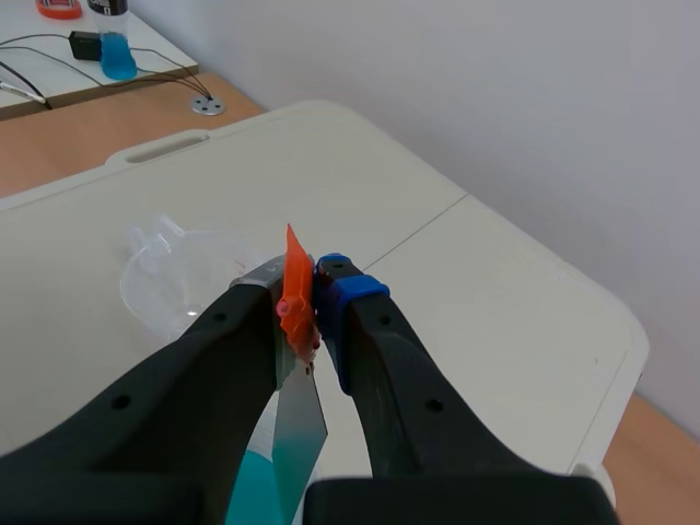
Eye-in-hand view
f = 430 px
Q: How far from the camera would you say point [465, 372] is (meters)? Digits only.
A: 0.390
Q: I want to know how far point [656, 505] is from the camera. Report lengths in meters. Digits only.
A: 0.535
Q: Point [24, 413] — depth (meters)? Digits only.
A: 0.288
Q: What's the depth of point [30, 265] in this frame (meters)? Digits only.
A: 0.359
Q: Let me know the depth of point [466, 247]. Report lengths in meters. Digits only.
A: 0.497
